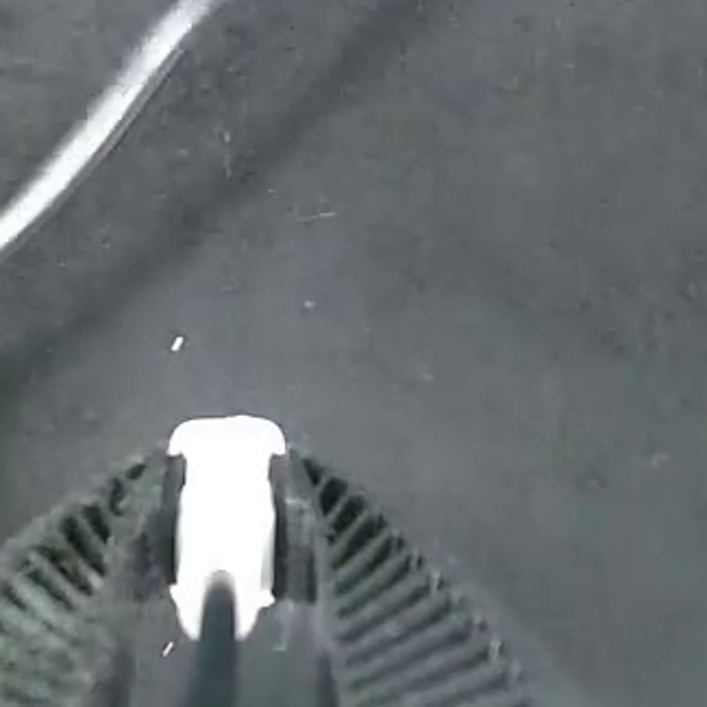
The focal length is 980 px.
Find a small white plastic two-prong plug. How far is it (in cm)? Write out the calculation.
Location: (227, 527)
Edges: (175, 527), (281, 527)
Apparent span = 281 - 175 = 106 px
Physical span ~ 1.3 cm
Distance from the camera = focal length * physical span / apparent span = 980 * 1.3 / 106 = 12.0 cm
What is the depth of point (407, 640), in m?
0.10
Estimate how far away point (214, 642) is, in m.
0.11
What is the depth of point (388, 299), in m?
0.18
